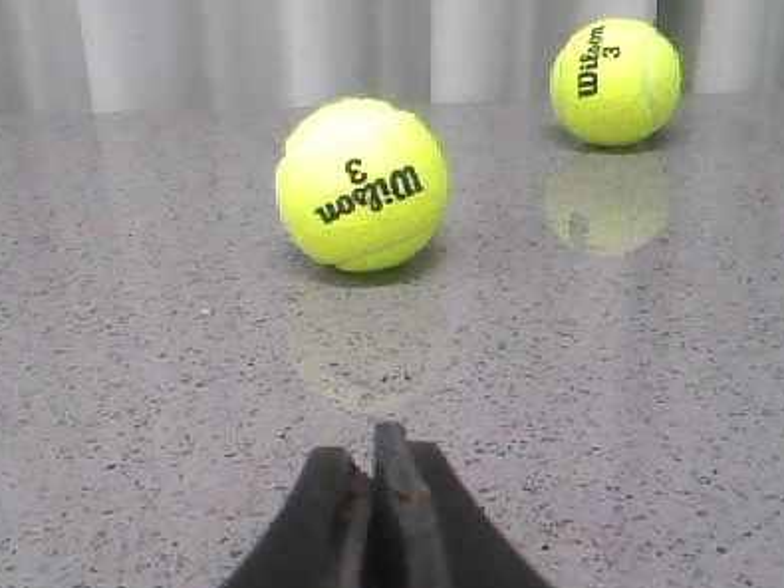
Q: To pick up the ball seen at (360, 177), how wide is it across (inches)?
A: 2.6 in
